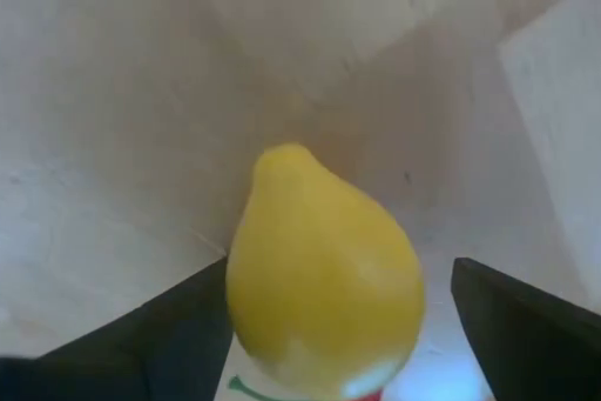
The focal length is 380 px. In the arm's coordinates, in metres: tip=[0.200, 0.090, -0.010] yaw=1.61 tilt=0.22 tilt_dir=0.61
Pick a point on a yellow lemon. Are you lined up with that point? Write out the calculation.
Yellow lemon: at (321, 282)
Going straight down, the gripper lands at: (356, 276)
Offset right in the image ≈ -0.014 m
Offset up in the image ≈ 0.024 m
Image right, in the arm's axes = (cos(yaw), sin(yaw)) = (cos(1.61), sin(1.61)) = (-0.039, 0.999)
Image up, in the arm's axes = (-sin(yaw), cos(yaw)) = (-0.999, -0.039)
Move = offset right × image right + offset up × image up = -0.014 × (-0.039, 0.999) + 0.024 × (-0.999, -0.039) = (-0.023, -0.015) m
Goal = tip + move = (0.200, 0.090) + (-0.023, -0.015) = (0.177, 0.075) m
Length of the move = √((-0.023)² + (-0.015)²) = 0.027 m
Lined up (within 0.02 m)? 0.027 ≥ 0.02, so no
